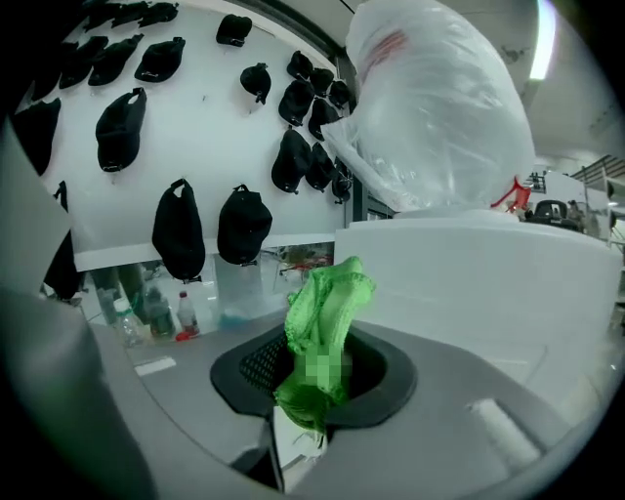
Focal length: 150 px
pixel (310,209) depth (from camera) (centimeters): 68
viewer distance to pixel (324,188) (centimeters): 74
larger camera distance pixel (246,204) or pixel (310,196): pixel (310,196)
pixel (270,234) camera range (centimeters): 55
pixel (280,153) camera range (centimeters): 49
